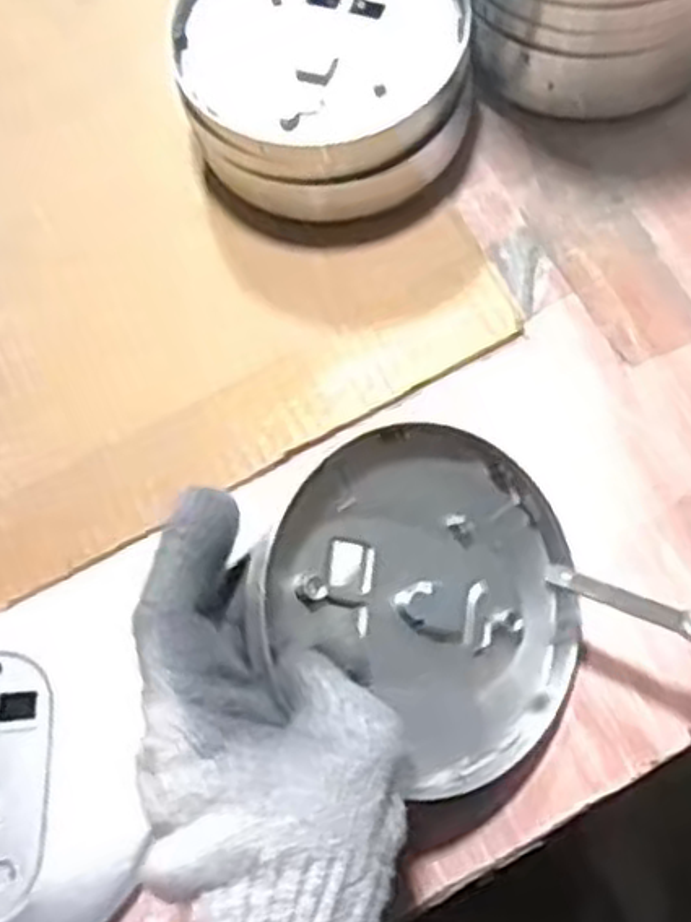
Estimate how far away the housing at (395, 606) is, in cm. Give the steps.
Opposite edges: (300, 487), (559, 720)
True size ≈ 13.4 cm
Size in pixels = sqrt((559 - 300)^2 + (720 - 487)^2) = 348 px
Focal length ≈ 1050 px
Distance = focal length * true size / size in pixels = 1050 * 13.4 / 348 = 40.4 cm
